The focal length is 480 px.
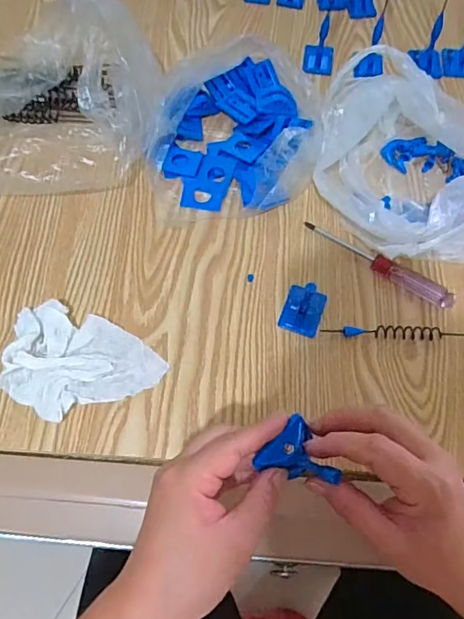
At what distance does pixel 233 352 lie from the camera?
1.379 feet

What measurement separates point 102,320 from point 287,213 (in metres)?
0.207

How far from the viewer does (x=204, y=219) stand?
0.480 meters

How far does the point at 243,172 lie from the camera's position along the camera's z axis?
0.489m

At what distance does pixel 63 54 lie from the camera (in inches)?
20.65

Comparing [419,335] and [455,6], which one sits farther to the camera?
[455,6]

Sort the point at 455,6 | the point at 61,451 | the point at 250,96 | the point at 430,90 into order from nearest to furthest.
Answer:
1. the point at 61,451
2. the point at 430,90
3. the point at 250,96
4. the point at 455,6

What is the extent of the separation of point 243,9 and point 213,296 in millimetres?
420

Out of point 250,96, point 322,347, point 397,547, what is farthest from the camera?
point 250,96

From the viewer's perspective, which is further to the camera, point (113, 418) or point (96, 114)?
point (96, 114)

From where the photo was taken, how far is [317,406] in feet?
1.309

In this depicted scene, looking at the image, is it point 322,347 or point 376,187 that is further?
point 376,187

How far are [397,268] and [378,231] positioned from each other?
0.139 ft

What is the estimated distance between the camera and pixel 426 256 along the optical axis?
45.9 centimetres

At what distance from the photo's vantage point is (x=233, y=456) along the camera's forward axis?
0.932 feet

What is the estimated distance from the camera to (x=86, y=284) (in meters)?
0.449

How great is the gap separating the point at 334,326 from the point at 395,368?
0.202 feet

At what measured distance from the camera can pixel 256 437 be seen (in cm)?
29.8

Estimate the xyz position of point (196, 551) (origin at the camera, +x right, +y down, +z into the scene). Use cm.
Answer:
(-1.9, 13.1, 26.2)

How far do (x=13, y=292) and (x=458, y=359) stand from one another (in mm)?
401

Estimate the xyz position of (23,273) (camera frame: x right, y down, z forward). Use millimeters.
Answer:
(-195, -34, 452)

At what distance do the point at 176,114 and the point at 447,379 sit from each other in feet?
1.211

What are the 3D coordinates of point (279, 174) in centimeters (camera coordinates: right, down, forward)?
(4.7, -13.3, 47.5)
